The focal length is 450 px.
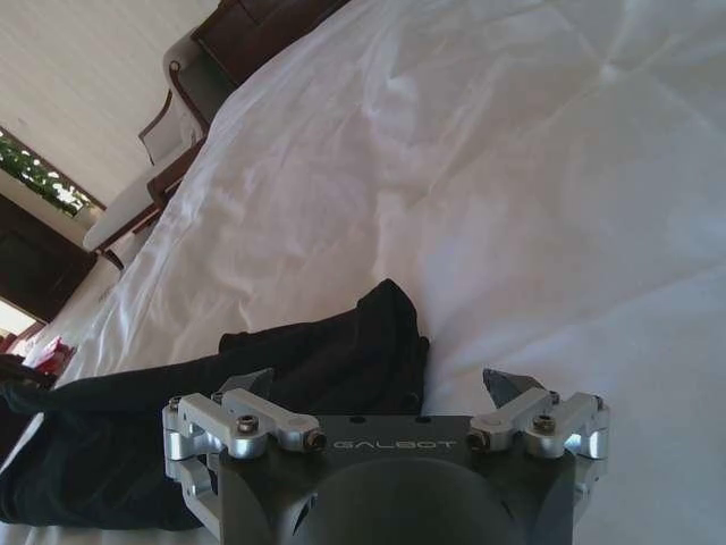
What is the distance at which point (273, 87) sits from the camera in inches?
45.04

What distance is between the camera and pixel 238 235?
2.091ft

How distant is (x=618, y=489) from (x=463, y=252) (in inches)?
6.80

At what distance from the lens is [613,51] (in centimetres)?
36.7

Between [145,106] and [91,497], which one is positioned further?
[145,106]

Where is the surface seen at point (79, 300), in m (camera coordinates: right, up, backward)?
(-2.631, -0.228, -4.183)

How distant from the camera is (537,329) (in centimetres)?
24.0

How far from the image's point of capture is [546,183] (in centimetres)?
29.1

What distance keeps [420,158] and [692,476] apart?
36.6 centimetres

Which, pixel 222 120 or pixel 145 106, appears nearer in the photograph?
pixel 222 120

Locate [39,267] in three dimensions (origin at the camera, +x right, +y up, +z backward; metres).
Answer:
(-3.228, 0.091, -4.468)

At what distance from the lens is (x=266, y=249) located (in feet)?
1.824

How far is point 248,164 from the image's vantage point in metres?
0.846

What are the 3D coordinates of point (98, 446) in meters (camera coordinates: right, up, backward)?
(-0.245, -0.161, -0.416)

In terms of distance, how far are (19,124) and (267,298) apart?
4605 mm

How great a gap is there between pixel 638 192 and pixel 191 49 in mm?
3188

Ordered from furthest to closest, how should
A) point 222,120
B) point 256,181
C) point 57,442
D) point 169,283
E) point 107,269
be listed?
1. point 107,269
2. point 222,120
3. point 256,181
4. point 169,283
5. point 57,442

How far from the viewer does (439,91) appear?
1.717ft

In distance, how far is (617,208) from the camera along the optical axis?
9.72 inches

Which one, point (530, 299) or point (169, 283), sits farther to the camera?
point (169, 283)

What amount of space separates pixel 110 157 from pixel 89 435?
14.032 feet

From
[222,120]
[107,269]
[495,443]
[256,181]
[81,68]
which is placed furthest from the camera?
[107,269]

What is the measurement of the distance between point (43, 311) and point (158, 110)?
232.9 cm
